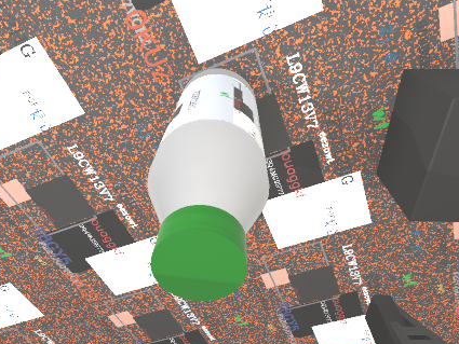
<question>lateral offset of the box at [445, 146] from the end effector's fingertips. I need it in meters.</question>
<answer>right by 0.126 m</answer>
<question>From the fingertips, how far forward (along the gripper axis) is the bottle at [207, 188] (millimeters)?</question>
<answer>around 38 mm</answer>
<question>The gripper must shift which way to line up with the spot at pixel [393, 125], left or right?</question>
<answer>right</answer>
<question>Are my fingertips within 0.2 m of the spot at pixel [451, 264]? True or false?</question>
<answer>false</answer>
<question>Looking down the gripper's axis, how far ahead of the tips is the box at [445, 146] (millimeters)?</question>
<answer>around 103 mm</answer>
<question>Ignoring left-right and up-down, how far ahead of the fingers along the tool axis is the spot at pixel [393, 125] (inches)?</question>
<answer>around 6.1 in</answer>
